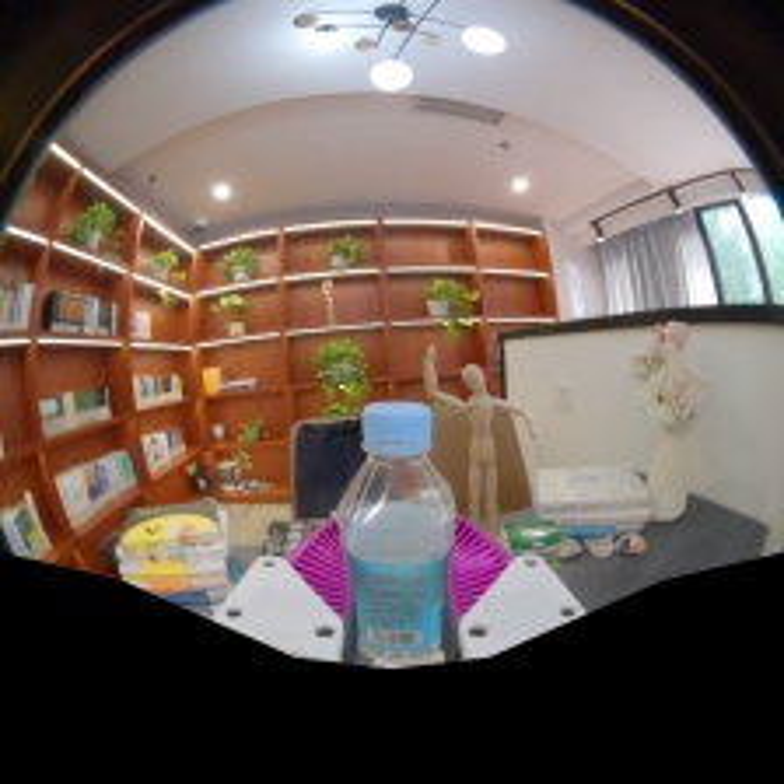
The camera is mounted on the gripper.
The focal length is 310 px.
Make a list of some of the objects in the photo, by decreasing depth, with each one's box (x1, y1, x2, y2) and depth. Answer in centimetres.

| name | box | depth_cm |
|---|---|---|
| white flower vase | [427, 301, 448, 318] | 237.3 |
| green potted plant | [427, 280, 480, 343] | 235.6 |
| wooden bookshelf | [0, 150, 556, 574] | 233.2 |
| green potted plant | [234, 416, 270, 476] | 229.8 |
| green potted plant | [312, 340, 371, 416] | 225.8 |
| yellow book | [203, 368, 224, 396] | 225.0 |
| green potted plant | [326, 234, 364, 273] | 220.9 |
| green potted plant | [210, 294, 248, 336] | 217.3 |
| green potted plant | [217, 248, 262, 284] | 207.9 |
| green potted plant | [150, 248, 186, 284] | 162.1 |
| white book stack | [539, 466, 651, 532] | 43.2 |
| wooden mannequin figure | [424, 346, 536, 539] | 42.6 |
| green snack packet | [504, 518, 564, 553] | 37.1 |

